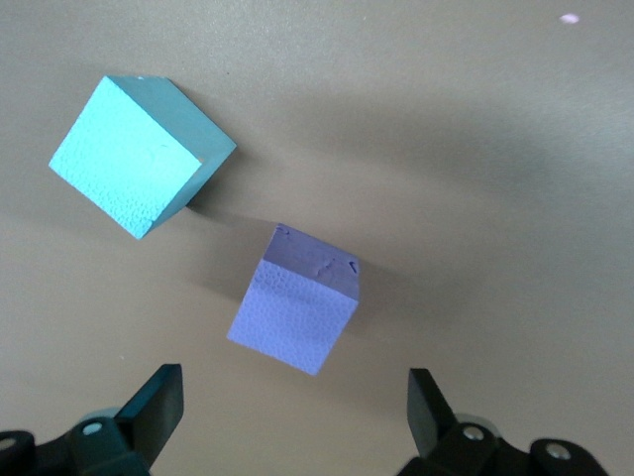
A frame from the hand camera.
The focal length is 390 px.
Input: Tell me the distance between the camera and the spot at (611, 415). Report lengths in mm. Return JSON.
Output: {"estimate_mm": 303}
Input: Tell me which of the spot at (158, 183) and the spot at (547, 299) is more distant from the lens. Return JSON.
Output: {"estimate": "spot at (547, 299)"}
Input: Checking: how far is the spot at (398, 404) from my camera right now? Report lengths in mm. Return JSON.
Output: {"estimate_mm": 314}
Input: How much distance separates the camera from the spot at (297, 301)? Report lengths in mm. Return JSON.
Output: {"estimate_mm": 215}
Input: How far does the camera sit from the spot at (198, 253)? Report lengths in mm. Return JSON.
Output: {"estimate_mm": 274}
Input: Using depth, how far is the spot at (198, 253) from the spot at (603, 253)? Report lengths in mm. Return JSON.
Output: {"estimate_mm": 277}
